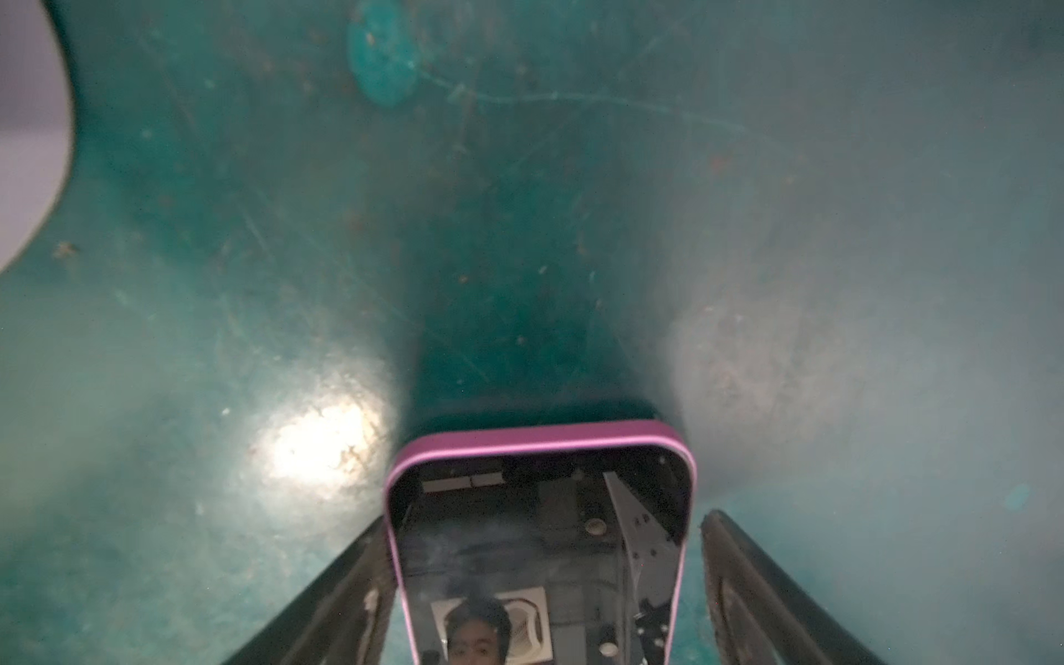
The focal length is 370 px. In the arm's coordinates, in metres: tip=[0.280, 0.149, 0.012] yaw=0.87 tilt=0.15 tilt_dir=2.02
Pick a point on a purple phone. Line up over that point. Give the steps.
Purple phone: at (537, 522)
Spot straight below the gripper: (547, 534)
Gap right in the image ≈ -0.003 m
Gap up in the image ≈ 0.011 m
Image right, in the arm's axes = (cos(yaw), sin(yaw)) = (cos(0.87), sin(0.87)) = (0.645, 0.764)
Image up, in the arm's axes = (-sin(yaw), cos(yaw)) = (-0.764, 0.645)
Move = gap right × image right + gap up × image up = -0.003 × (0.645, 0.764) + 0.011 × (-0.764, 0.645) = (-0.010, 0.005) m
Target = tip + move = (0.280, 0.149) + (-0.010, 0.005) = (0.270, 0.154) m
Distance to move = √((-0.010)² + 0.005²) = 0.011 m
Already lined up (within 0.02 m)? 0.011 < 0.02, so yes
